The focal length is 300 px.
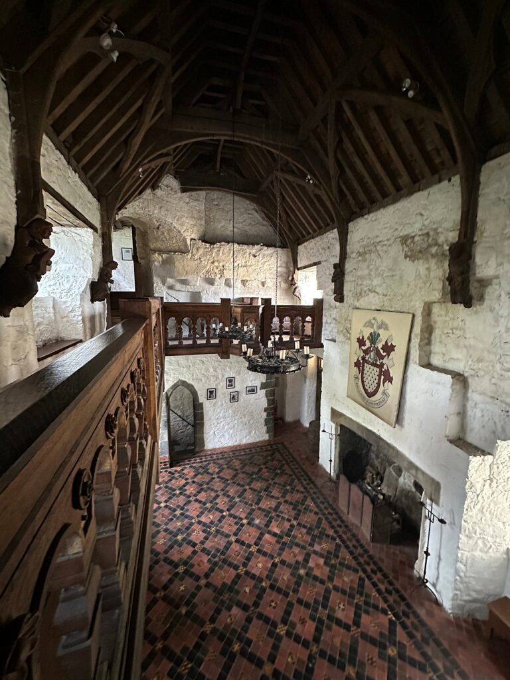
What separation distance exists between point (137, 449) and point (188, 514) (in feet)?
14.5

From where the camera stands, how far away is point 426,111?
10.7ft

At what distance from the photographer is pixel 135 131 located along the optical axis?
401 centimetres

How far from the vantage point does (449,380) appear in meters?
3.57

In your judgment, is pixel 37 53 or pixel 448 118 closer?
pixel 37 53

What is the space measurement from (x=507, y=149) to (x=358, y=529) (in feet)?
18.0

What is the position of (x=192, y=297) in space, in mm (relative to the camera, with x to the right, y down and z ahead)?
(-1635, -1111, 7949)

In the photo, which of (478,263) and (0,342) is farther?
(478,263)

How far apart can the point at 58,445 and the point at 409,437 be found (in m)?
4.64

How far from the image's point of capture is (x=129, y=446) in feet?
4.63

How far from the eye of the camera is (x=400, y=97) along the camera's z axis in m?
3.38

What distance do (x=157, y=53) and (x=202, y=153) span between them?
13.8 ft

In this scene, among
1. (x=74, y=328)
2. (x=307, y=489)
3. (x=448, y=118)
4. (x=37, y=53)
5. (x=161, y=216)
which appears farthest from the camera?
(x=161, y=216)

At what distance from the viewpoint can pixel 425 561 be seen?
403 centimetres

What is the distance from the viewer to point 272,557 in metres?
4.45

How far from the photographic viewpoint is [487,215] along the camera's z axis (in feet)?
10.5

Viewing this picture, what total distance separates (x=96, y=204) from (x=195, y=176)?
3.23 m

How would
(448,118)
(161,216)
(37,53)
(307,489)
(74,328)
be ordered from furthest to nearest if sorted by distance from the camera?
1. (161,216)
2. (307,489)
3. (74,328)
4. (448,118)
5. (37,53)

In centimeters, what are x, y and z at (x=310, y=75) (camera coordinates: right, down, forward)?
(79, -378, 432)

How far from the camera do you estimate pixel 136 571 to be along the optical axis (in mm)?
1458

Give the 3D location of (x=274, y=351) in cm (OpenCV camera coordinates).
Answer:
(23, 13, 348)

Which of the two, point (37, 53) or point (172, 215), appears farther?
point (172, 215)

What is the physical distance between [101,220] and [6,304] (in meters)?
3.01
